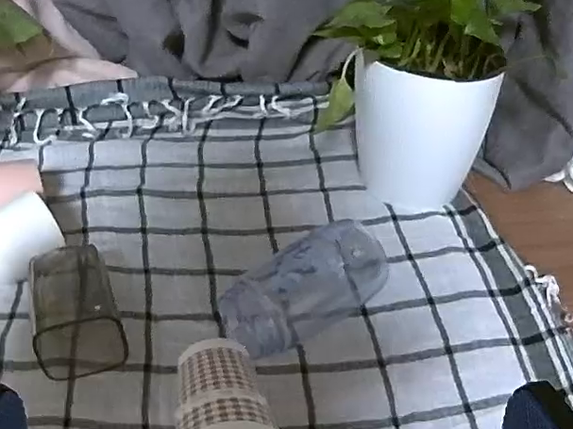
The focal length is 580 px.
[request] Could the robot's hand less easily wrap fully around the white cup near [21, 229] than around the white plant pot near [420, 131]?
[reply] no
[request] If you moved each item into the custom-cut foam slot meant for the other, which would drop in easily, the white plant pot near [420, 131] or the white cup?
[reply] the white cup
